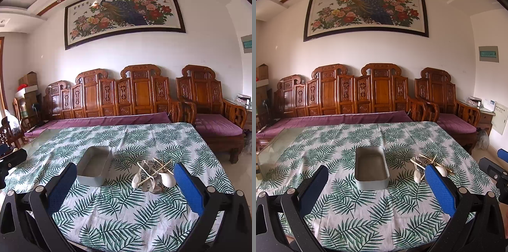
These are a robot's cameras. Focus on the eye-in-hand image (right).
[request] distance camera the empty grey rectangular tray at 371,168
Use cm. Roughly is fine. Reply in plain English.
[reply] In camera coordinates, the empty grey rectangular tray at 371,168 has a depth of 48 cm.
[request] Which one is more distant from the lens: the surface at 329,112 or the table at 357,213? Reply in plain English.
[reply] Of the surface at 329,112 and the table at 357,213, the one farther from the camera is the surface at 329,112.
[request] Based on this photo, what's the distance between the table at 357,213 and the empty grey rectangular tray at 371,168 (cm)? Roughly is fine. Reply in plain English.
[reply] Measured point to point, the table at 357,213 and the empty grey rectangular tray at 371,168 are 22 cm apart.
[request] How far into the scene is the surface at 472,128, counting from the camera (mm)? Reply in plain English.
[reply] Along the camera's viewing axis, the surface at 472,128 is 1086 mm out.
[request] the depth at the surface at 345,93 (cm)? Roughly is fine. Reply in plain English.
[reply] The surface at 345,93 is at a depth of 143 cm.
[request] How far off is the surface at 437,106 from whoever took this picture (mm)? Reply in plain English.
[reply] In this image, the depth of the surface at 437,106 is roughly 1019 mm.
